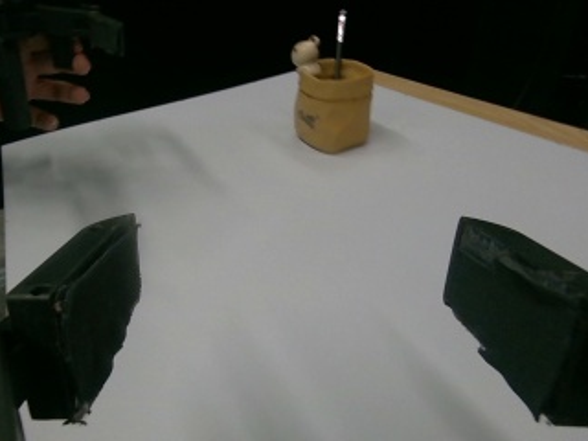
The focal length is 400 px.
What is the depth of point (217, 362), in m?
0.225
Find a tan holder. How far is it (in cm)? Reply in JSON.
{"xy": [333, 103], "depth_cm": 38.5}
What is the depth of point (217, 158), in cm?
43.0
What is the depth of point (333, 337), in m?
0.232
